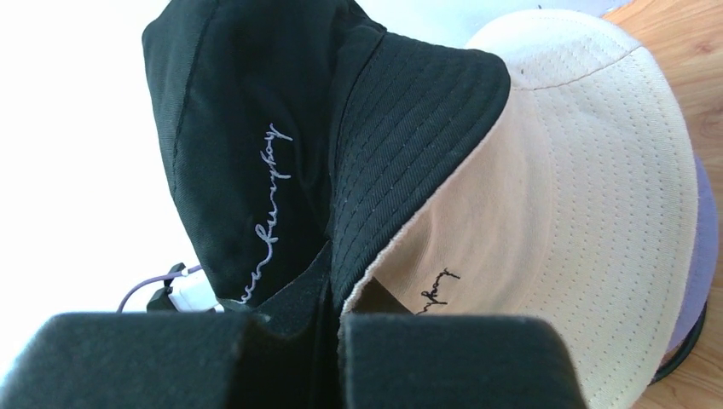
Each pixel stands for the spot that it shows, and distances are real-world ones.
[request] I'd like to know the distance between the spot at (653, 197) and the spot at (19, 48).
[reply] Roughly 109.4 cm in a straight line.
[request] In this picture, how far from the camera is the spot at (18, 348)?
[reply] Looks like 81.7 cm.
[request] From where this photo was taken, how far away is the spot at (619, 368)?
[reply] Its depth is about 15.6 cm.
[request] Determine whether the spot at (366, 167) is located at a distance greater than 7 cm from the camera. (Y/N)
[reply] Y.
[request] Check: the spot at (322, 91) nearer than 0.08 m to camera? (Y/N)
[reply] N.
